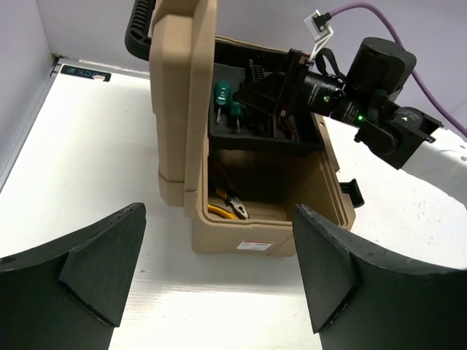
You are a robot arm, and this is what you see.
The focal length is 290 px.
Input: Which one, the green screwdriver located at x=222, y=90 or the black handle located at x=136, y=39, is not the rightmost of the two?
Options: the black handle | the green screwdriver
Output: the black handle
Input: Pulling the black handle located at x=136, y=39 to centre it in the picture: is the leading edge its left or right side?
Options: left | right
Output: right
Input: With one ping from a sonar on the camera, would it pick up the echo off the green screwdriver located at x=222, y=90 before the one off the black handle located at x=136, y=39?
Options: yes | no
Output: no
